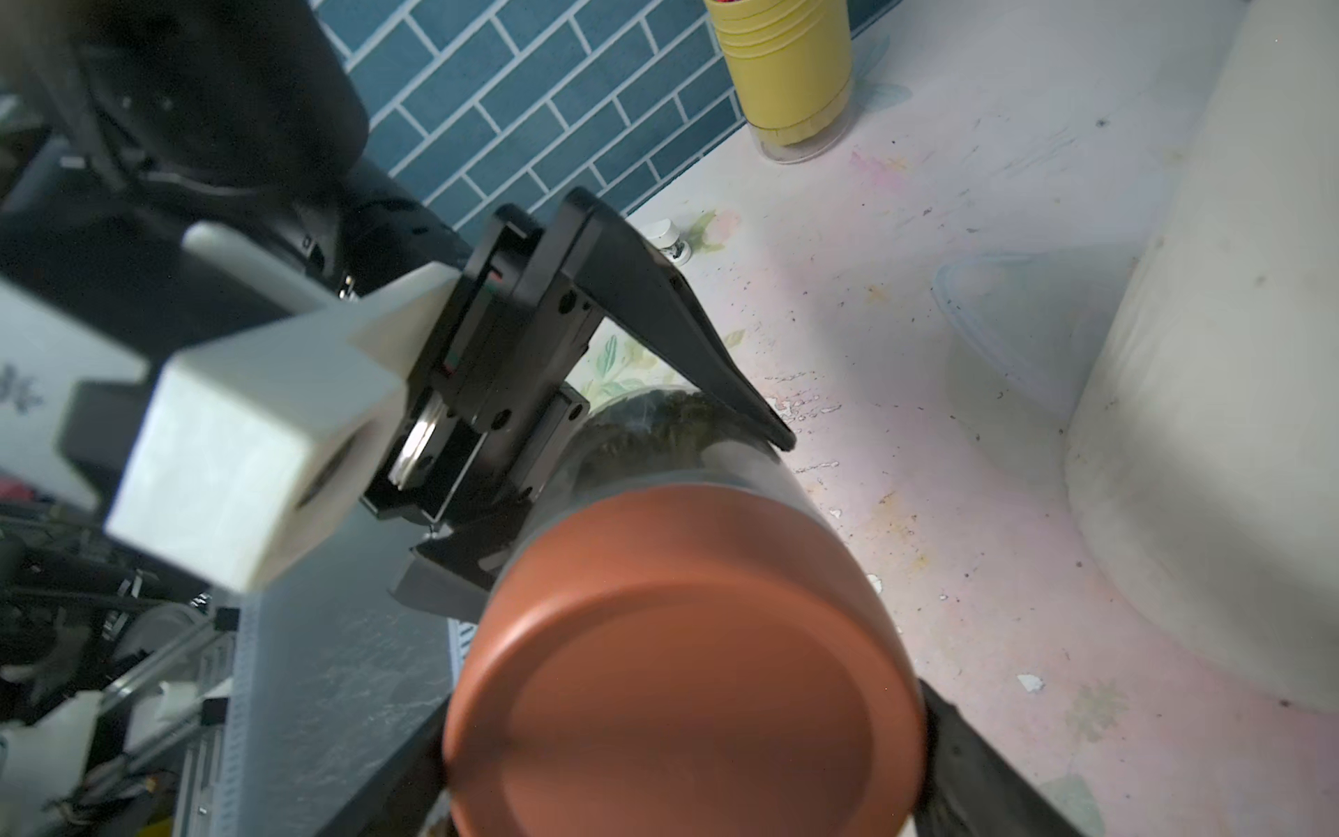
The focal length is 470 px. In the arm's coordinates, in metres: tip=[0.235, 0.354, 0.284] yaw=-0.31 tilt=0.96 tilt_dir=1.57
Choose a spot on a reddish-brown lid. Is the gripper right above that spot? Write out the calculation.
Reddish-brown lid: at (685, 690)
Going straight down, the gripper lands at: (679, 702)
Gap right in the image: about 0.010 m
Gap up in the image: about 0.003 m
Image right, in the arm's axes = (cos(yaw), sin(yaw)) = (cos(-0.31), sin(-0.31)) = (0.952, -0.305)
Image up, in the arm's axes = (-sin(yaw), cos(yaw)) = (0.305, 0.952)
Move = gap right * image right + gap up * image up = 0.010 * (0.952, -0.305) + 0.003 * (0.305, 0.952) = (0.010, 0.000) m
Goal = tip + move = (0.235, 0.354) + (0.010, 0.000) = (0.245, 0.354) m
Length of the move = sqrt(0.010^2 + 0.000^2) = 0.010 m
Lined up (within 0.02 m)? 0.010 < 0.02, so yes
